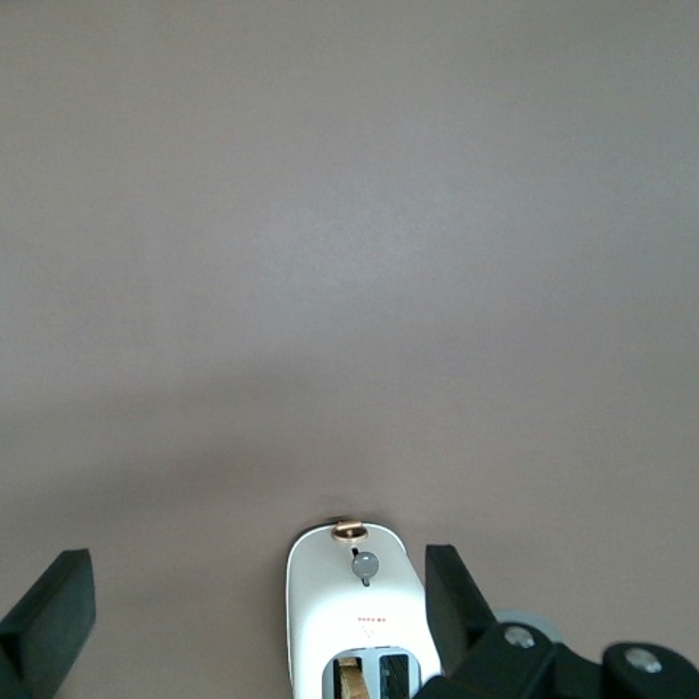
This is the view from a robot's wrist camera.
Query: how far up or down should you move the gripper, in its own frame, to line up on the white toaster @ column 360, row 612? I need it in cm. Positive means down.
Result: 20.1
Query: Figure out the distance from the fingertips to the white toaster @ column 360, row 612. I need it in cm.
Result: 36.6
